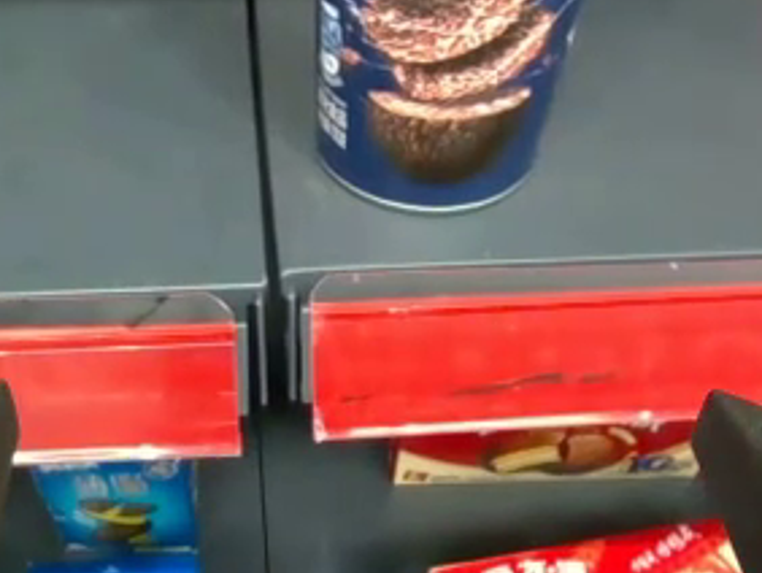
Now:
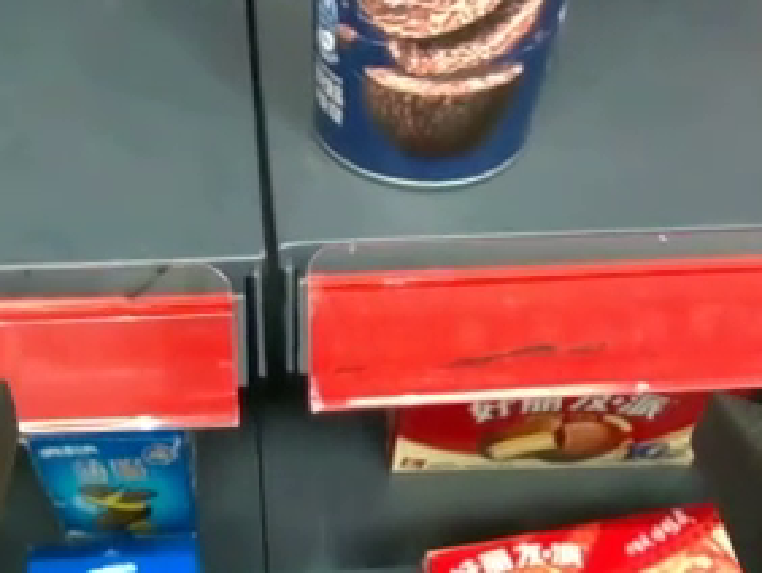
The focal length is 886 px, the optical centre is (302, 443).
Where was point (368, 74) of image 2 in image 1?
[373, 98]
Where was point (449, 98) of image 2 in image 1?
[455, 123]
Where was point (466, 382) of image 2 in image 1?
[471, 411]
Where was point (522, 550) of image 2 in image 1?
[526, 566]
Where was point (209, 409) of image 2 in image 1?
[211, 438]
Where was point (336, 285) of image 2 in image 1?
[339, 313]
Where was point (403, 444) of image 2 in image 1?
[406, 457]
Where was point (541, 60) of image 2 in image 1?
[549, 84]
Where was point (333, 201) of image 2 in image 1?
[337, 226]
